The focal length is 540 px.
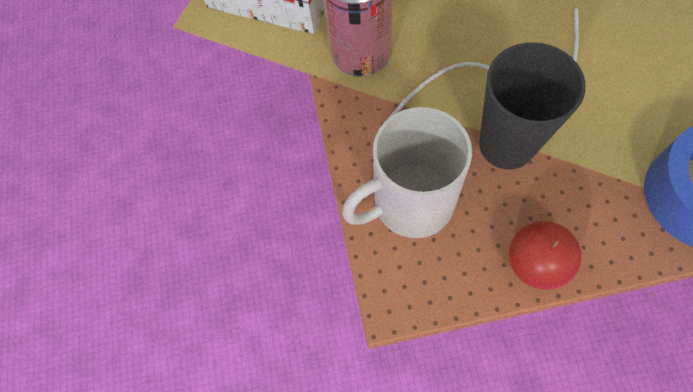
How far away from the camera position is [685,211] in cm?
47.0

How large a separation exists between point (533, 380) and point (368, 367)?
34.8 centimetres

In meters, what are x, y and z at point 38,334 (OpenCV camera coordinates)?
(-0.712, 0.320, 1.254)

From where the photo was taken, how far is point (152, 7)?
159.4 cm

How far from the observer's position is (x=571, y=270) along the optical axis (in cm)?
45.6

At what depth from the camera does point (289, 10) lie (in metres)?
0.59

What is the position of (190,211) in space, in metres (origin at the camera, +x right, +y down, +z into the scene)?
(-0.385, 0.037, 1.345)

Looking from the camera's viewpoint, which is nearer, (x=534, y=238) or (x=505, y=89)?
(x=534, y=238)

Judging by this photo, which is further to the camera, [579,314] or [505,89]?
[579,314]

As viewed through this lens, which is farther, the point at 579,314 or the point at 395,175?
the point at 579,314

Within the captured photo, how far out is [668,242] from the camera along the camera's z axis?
50.6 centimetres

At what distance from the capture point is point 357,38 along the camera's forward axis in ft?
1.73

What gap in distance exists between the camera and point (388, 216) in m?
0.50

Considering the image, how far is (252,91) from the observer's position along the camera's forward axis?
1464mm

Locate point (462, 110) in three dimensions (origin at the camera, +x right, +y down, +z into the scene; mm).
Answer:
(121, -89, 568)

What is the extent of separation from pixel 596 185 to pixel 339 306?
2.607 ft

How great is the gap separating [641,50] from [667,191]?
18.4cm

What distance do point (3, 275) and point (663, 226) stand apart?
4.571ft

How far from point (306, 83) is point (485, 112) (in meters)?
1.04

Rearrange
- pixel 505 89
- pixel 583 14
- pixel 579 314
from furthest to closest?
pixel 579 314 → pixel 583 14 → pixel 505 89

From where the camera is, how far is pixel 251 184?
1.36 metres

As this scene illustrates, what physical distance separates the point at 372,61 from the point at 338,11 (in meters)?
0.08

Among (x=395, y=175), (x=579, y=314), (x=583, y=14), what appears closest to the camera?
(x=395, y=175)
